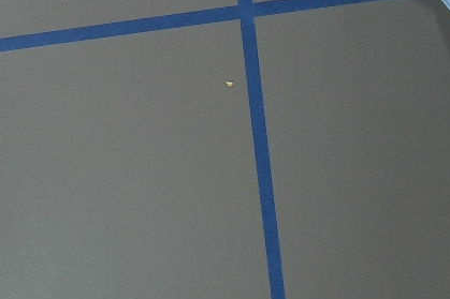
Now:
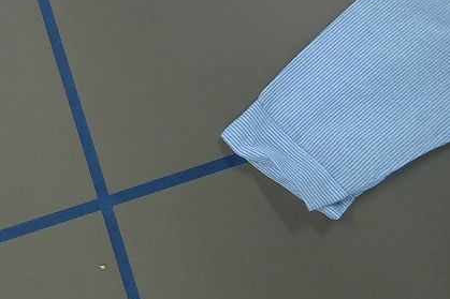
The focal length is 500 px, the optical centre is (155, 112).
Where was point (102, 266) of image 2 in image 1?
[229, 82]
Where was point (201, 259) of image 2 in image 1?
[347, 96]
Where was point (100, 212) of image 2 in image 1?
[238, 21]
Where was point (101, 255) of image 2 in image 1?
[231, 70]
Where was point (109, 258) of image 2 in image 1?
[239, 75]
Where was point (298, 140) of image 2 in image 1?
out of view
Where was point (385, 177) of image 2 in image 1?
out of view
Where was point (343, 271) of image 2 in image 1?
out of view
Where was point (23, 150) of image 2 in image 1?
out of view
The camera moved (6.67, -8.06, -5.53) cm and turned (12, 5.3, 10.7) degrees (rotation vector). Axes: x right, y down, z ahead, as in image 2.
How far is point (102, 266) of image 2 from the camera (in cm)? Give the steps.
Same point in image 1: (229, 82)
Lens distortion: small
With the camera's turn undone = (229, 82) rotated by (-12, -5.3, -10.7) degrees = (186, 178)
Disparity in y = 178 - 266 = -88 px
Pixels from centre = 178 - 112 = 66 px
Depth = (focal length * move down - pixels from centre * move ahead) / disparity = (500 * (-8.06) - 66 * (-5.53)) / (-88) = (-4030 - (-364.98)) / (-88) = -3665.02 / (-88) = 41.6 cm
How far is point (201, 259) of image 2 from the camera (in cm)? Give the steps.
Same point in image 1: (347, 96)
Lens distortion: small
With the camera's turn undone = (347, 96) rotated by (-12, -5.3, -10.7) degrees = (301, 169)
Disparity in x = 301 - 201 = 100 px
Pixels from centre = 301 - 155 = 146 px
Depth = (focal length * move right - pixels from centre * move ahead) / disparity = (500 * 6.67 - 146 * (-5.53)) / 100 = (3335 - (-807.38)) / 100 = 4142.38 / 100 = 41.4 cm
